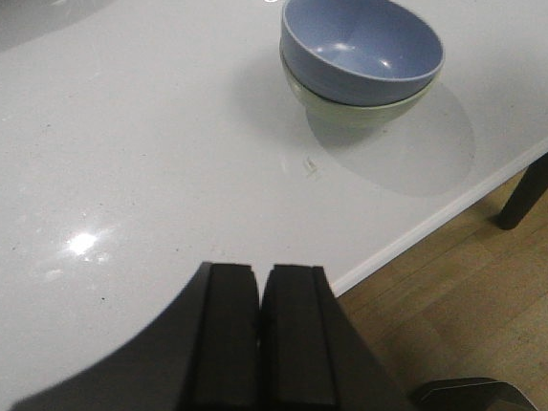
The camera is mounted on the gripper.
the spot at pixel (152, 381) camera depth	6.9 cm
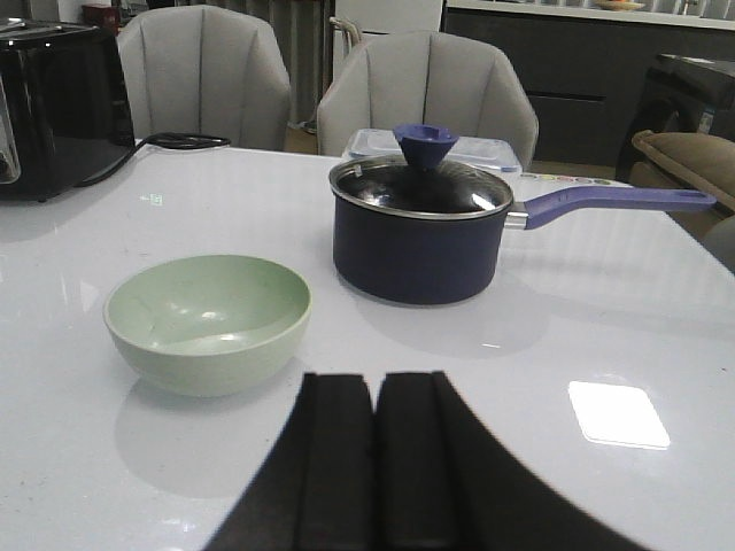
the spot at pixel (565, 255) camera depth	62.1 cm
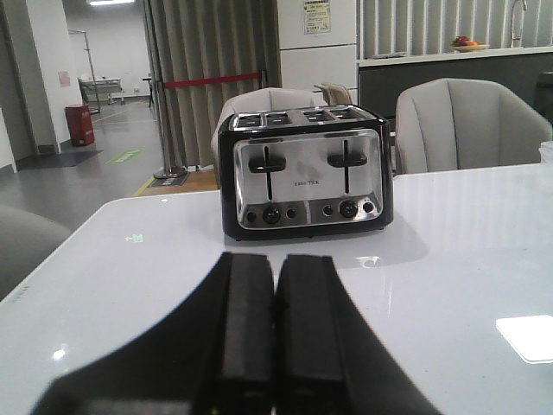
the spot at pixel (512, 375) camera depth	35.5 cm
